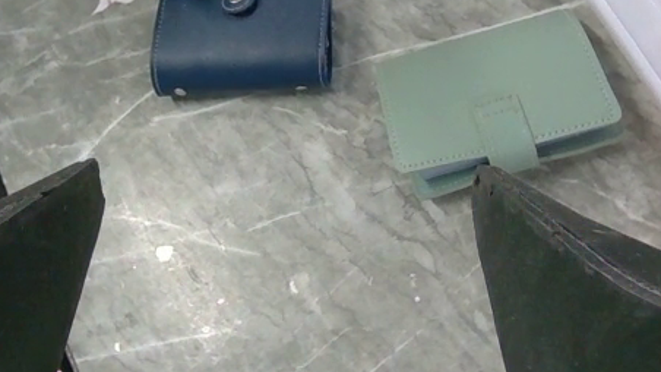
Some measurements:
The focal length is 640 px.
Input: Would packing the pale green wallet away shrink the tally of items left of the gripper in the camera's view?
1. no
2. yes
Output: 1
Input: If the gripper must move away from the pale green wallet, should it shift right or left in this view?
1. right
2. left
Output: 2
